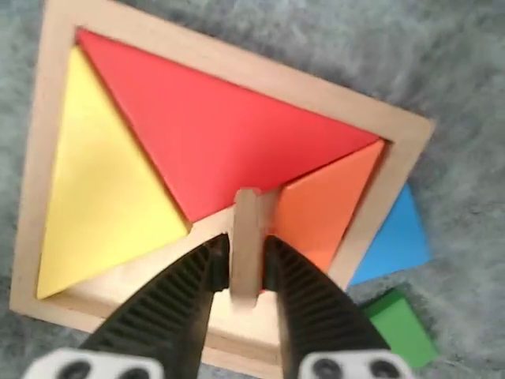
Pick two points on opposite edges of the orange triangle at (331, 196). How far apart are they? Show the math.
True size ≈ 2.3 cm
Edge pixels: (295, 180), (356, 208)
Apparent size = √((356 - 295)² + (208 - 180)²) = 67 px
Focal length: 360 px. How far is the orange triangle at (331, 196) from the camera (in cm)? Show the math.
Distance from the camera = focal length × true size / apparent size = 360 × 2.3 / 67 = 12.4 cm
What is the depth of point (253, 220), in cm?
10.8
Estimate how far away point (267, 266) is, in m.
0.11
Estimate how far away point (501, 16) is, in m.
0.11
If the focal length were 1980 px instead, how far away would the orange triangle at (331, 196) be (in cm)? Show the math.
Distance from the camera = focal length × true size / apparent size = 1980 × 2.3 / 67 = 68.0 cm
